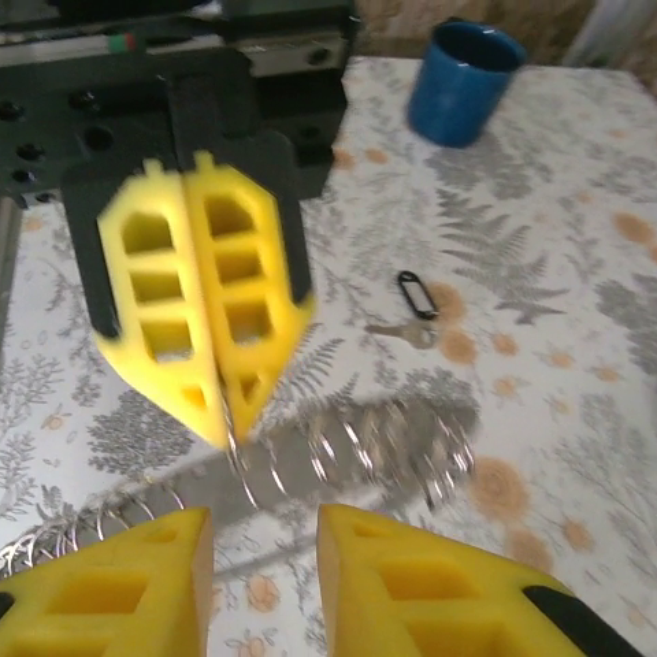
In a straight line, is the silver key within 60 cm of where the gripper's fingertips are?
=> yes
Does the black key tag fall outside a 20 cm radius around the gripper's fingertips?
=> yes
